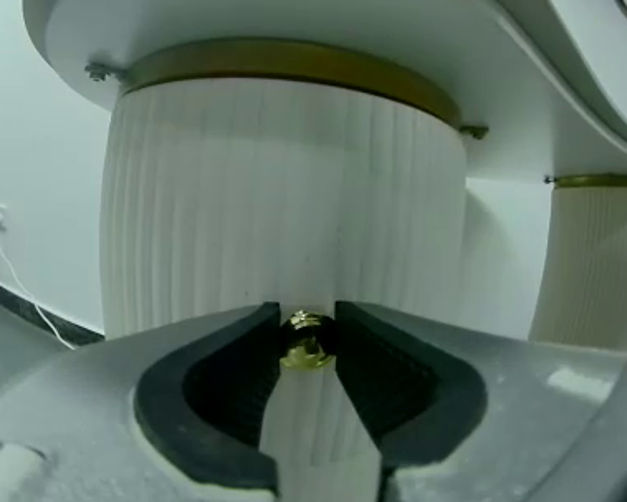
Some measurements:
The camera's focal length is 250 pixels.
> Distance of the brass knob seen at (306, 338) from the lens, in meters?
0.120 meters
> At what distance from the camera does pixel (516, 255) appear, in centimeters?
71.0 centimeters
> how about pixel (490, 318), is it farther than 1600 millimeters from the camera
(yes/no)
No
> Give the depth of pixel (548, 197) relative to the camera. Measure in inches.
24.1 inches
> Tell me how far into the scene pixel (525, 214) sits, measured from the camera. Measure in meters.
0.667 meters
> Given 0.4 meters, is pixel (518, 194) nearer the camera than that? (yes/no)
No
